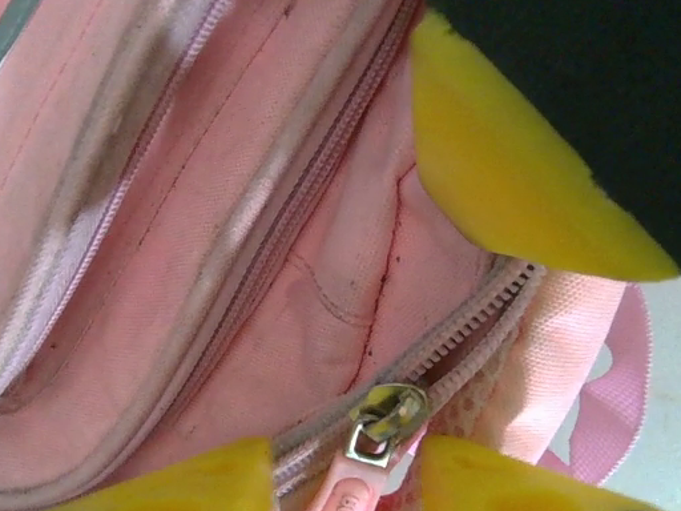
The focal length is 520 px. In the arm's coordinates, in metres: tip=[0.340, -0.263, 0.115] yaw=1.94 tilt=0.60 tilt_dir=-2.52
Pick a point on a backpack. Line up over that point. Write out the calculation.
Backpack: pixel (181, 240)
Going straight down, the gripper lands at: (347, 461)
Offset right in the picture ≈ -0.042 m
Offset up in the picture ≈ 0.044 m
Picture right, in the arm's axes = (cos(yaw), sin(yaw)) = (cos(1.94), sin(1.94)) = (-0.361, 0.933)
Picture up, in the arm's axes = (-sin(yaw), cos(yaw)) = (-0.933, -0.361)
Move = offset right × picture right + offset up × picture up = -0.042 × (-0.361, 0.933) + 0.044 × (-0.933, -0.361) = (-0.026, -0.055) m
New position = tip + move = (0.340, -0.263) + (-0.026, -0.055) = (0.314, -0.318) m
Distance to move = √((-0.026)² + (-0.055)²) = 0.061 m
Already lined up (within 0.02 m)? 0.061 ≥ 0.02, so no
